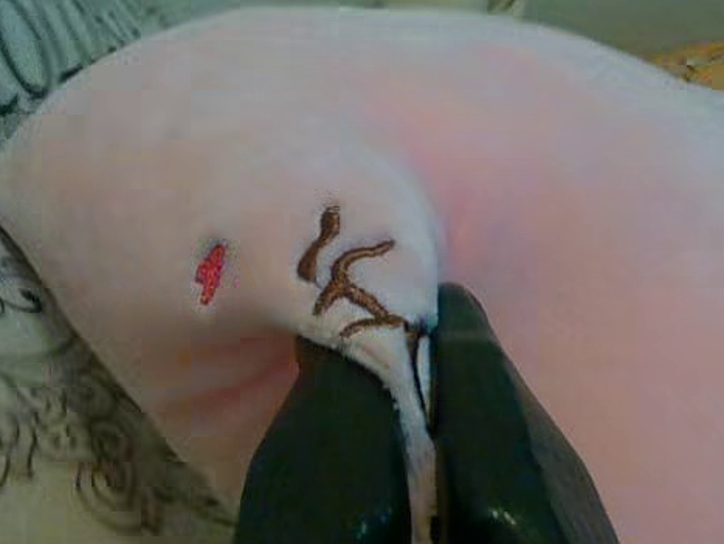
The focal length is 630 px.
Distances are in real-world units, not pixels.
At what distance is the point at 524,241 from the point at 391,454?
6.9 centimetres

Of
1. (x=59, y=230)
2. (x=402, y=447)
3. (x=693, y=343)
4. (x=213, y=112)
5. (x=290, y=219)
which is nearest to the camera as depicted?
(x=402, y=447)

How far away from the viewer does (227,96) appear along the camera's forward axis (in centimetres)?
13.6

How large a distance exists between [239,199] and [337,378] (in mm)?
42

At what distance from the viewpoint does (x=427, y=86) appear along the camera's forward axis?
0.140 m

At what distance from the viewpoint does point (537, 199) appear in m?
0.126

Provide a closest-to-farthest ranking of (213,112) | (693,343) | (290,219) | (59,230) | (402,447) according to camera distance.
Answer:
(402,447), (290,219), (693,343), (213,112), (59,230)

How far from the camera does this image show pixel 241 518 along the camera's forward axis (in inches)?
2.31

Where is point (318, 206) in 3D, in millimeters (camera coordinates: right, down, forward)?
(-6, -9, 87)

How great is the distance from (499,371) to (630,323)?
0.165 ft

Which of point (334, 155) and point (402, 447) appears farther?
point (334, 155)

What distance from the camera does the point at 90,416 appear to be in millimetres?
191

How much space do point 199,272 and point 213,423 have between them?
0.117 ft

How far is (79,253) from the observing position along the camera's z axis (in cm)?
15.9

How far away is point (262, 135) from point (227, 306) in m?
0.038

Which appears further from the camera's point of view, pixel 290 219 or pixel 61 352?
pixel 61 352

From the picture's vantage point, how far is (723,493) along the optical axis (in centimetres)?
9.1

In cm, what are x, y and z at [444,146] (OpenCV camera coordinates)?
(1.7, -2.6, 13.0)

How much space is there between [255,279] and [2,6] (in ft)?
1.048

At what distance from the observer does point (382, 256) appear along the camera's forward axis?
7.9 cm

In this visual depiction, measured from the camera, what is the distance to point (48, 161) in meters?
0.184

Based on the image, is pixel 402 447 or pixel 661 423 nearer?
pixel 402 447

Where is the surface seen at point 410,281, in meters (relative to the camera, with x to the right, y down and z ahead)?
(0.006, 0.001, 0.077)
